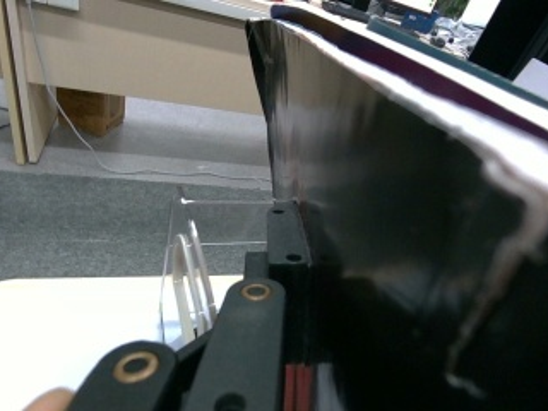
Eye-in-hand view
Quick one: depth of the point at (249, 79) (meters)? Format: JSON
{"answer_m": 1.401}

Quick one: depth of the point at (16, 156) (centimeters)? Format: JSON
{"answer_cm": 138.7}

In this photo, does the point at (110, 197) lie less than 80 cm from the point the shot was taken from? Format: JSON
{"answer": false}

